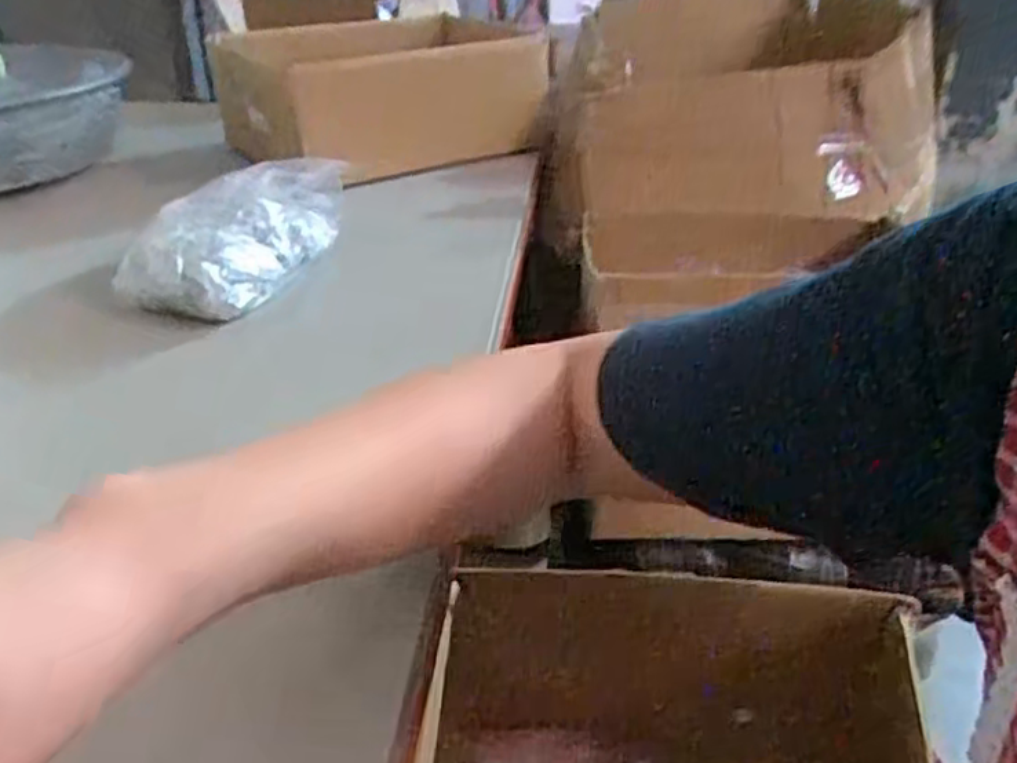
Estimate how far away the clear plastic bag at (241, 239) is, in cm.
70.9
